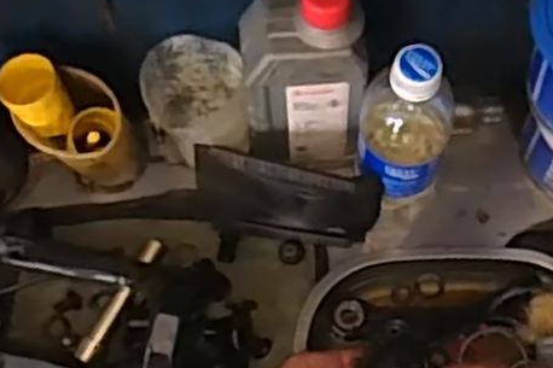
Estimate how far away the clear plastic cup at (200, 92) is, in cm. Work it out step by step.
Endpoints: (190, 34), (190, 168)
Real size ≈ 9.7 cm
Size in the image = 168 - 34 = 134 px
Focal length ≈ 850 px
Depth = focal length · real size / size in the image = 850 · 9.7 / 134 = 61.5 cm
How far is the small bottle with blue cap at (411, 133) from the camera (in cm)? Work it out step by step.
Endpoints: (414, 43), (400, 203)
Real size ≈ 11.1 cm
Size in the image = √((414 - 400)² + (203 - 43)²) = 161 px
Depth = focal length · real size / size in the image = 850 · 11.1 / 161 = 58.6 cm
